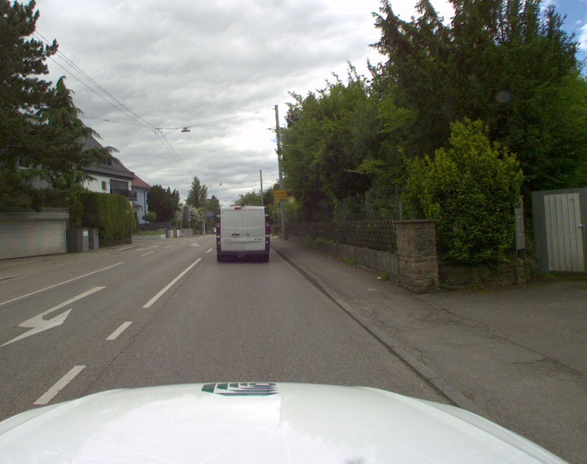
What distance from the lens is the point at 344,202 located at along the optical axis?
14.1 metres

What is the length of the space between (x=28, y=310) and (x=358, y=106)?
1190 cm

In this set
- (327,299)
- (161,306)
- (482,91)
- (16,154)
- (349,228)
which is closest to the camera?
(161,306)

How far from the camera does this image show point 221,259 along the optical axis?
15.5m

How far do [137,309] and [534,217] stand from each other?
8.18 meters

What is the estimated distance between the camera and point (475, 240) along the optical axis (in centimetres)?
873

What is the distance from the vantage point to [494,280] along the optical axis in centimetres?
900

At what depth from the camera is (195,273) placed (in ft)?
39.9

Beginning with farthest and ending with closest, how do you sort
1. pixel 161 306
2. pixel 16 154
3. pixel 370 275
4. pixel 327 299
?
pixel 16 154 → pixel 370 275 → pixel 327 299 → pixel 161 306

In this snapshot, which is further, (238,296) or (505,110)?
(505,110)

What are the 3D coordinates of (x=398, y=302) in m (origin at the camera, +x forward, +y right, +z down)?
(7.75, 1.66, 1.12)

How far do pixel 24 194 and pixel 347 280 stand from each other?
17.5 meters

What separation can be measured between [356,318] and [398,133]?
8011mm

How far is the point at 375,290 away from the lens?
8784 millimetres

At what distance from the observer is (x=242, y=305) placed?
7854mm

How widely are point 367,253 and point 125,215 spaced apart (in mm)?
26013

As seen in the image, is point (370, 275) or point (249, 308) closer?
point (249, 308)

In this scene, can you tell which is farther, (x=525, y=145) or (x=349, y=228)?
(x=349, y=228)

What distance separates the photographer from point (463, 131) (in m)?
9.05

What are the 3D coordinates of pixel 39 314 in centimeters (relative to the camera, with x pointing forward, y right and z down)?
(707, -419, 136)

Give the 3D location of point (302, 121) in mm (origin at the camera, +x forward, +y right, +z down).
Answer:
(20237, 308, -4856)

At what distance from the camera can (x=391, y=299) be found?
26.9 ft

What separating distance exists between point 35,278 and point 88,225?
15583mm
